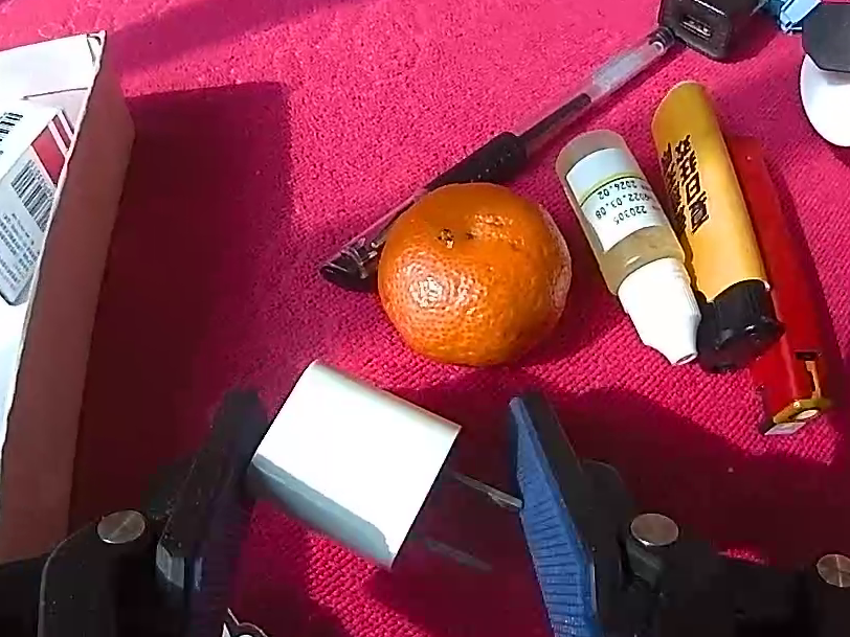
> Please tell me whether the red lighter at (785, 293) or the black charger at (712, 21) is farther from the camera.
the black charger
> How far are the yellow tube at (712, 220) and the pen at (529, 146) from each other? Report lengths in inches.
2 inches
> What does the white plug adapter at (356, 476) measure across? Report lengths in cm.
3 centimetres
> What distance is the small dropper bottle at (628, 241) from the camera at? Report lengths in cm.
13 centimetres
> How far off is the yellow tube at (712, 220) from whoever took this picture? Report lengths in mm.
132 millimetres
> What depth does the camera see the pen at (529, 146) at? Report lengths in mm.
169 millimetres
